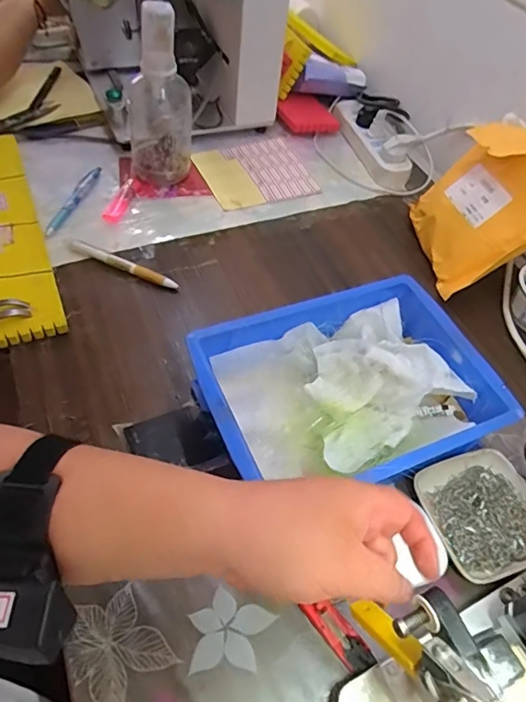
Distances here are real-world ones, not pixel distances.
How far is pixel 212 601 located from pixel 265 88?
67.1 centimetres

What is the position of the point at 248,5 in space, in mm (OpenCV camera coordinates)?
(-18, -434, 640)

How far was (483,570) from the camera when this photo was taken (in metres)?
0.40

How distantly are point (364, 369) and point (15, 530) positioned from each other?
0.30 m

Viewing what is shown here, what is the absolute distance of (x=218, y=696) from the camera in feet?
1.15

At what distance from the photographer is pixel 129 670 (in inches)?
13.89

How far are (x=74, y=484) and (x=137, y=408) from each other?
20.7 cm

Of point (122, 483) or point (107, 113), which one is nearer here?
point (122, 483)

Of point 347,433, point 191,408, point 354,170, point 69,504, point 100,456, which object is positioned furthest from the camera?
point 354,170

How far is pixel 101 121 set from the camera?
773 millimetres

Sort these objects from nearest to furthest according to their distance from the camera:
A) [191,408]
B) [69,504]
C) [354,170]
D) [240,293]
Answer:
[69,504], [191,408], [240,293], [354,170]

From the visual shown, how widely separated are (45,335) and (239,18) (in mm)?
474

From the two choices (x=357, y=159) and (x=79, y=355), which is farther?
(x=357, y=159)

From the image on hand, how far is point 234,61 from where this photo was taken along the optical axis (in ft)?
2.32

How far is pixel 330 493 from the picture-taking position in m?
0.28

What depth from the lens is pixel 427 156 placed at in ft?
2.42

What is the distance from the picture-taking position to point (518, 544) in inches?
16.32

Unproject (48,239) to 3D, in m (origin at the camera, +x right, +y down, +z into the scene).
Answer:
(-0.253, -0.132, 0.603)

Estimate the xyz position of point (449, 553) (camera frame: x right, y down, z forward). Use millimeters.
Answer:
(146, 158, 403)

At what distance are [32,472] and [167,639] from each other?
0.575 feet

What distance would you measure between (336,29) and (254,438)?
841 millimetres

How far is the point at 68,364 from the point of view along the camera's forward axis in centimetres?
49.8

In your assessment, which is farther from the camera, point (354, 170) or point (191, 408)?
point (354, 170)
